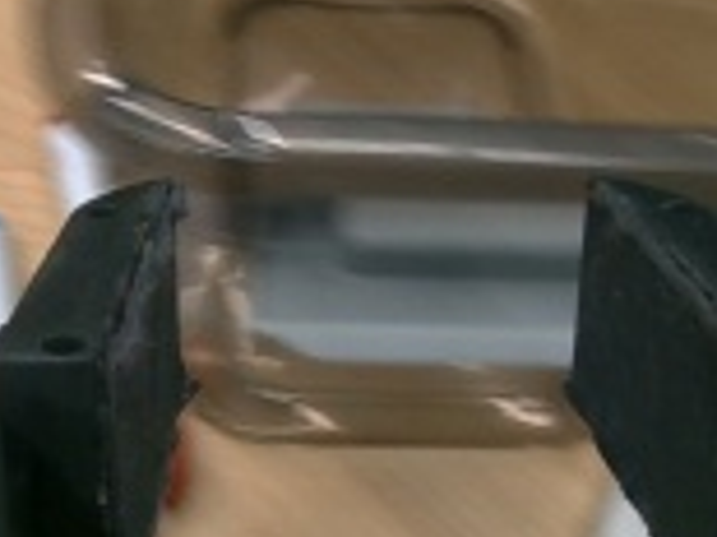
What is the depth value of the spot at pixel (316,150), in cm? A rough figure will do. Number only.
15
